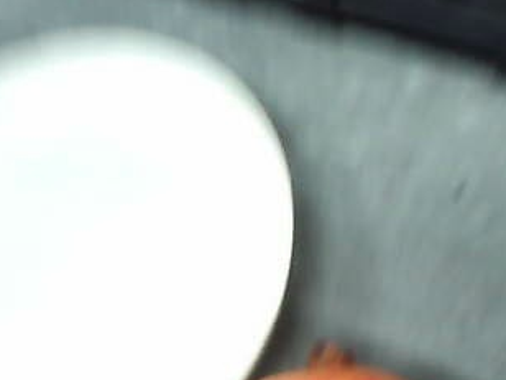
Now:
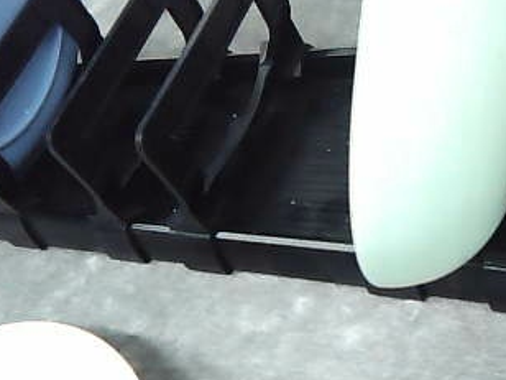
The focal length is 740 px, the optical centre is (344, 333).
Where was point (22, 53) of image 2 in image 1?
out of view
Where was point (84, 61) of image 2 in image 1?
out of view
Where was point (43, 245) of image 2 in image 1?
out of view
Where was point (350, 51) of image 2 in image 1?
out of view
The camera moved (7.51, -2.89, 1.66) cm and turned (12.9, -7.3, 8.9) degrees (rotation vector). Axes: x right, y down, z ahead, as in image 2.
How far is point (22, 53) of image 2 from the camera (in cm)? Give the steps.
In image 1: out of view, so can't triangulate
Depth ~ 35.5 cm
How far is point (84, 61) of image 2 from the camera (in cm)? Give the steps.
In image 1: out of view, so can't triangulate
Depth ~ 39.4 cm
